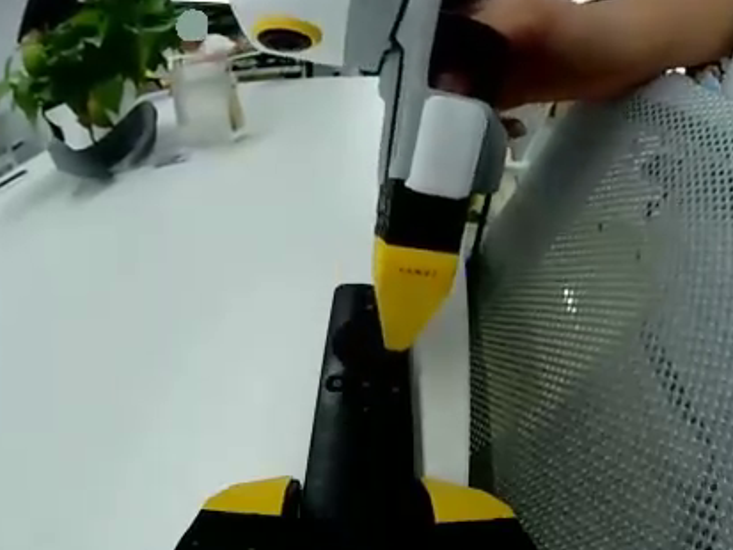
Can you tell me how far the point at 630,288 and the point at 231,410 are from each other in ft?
0.563

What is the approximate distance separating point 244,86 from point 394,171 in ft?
4.312

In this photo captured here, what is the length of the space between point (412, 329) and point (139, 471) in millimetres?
128

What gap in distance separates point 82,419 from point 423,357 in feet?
0.578

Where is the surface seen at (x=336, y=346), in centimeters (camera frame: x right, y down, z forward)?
(-1.3, 3.2, 16.3)

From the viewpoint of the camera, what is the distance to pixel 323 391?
144 mm

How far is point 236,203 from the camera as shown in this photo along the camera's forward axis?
0.327m

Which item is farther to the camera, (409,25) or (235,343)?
(235,343)

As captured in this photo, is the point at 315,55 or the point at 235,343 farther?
the point at 235,343

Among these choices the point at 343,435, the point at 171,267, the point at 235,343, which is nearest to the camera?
the point at 343,435

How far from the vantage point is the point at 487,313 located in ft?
0.658

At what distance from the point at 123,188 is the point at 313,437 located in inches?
16.36

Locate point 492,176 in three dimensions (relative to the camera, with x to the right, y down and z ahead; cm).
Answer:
(4.2, -3.3, 11.8)

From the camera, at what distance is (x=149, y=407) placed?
0.487 feet

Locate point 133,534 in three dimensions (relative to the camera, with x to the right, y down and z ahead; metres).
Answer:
(-0.089, 0.098, 0.097)

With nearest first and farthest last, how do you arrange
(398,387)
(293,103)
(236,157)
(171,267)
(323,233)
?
1. (398,387)
2. (171,267)
3. (323,233)
4. (236,157)
5. (293,103)

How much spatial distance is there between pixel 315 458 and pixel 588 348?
0.109 m

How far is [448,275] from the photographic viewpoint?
0.120 metres

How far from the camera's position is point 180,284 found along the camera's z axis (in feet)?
0.743

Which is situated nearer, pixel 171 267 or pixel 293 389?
pixel 293 389

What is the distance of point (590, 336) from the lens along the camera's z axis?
4.99 inches

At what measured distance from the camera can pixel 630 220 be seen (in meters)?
0.122

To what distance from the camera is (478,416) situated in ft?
0.551
